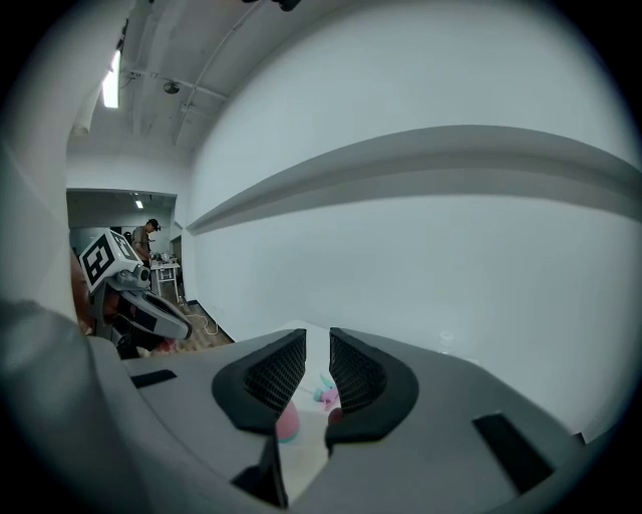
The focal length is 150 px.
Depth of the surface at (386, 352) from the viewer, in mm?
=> 71
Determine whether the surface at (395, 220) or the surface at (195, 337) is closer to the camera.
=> surface at (395, 220)
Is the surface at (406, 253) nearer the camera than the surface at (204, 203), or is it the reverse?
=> surface at (406, 253)
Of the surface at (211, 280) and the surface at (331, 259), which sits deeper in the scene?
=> surface at (211, 280)
